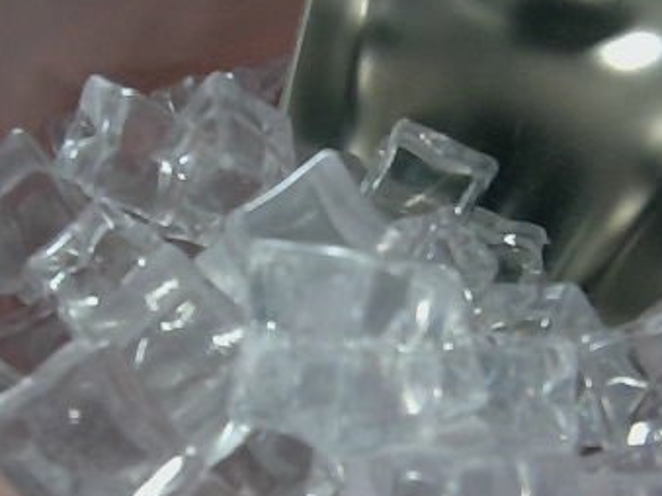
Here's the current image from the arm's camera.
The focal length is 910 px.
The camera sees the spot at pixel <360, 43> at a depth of 0.214 meters.
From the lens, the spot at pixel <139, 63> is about 0.220 meters away.
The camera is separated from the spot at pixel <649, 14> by 0.201 meters.
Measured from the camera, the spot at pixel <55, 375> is 0.153 meters away.
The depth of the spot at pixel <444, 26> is 0.208 meters.
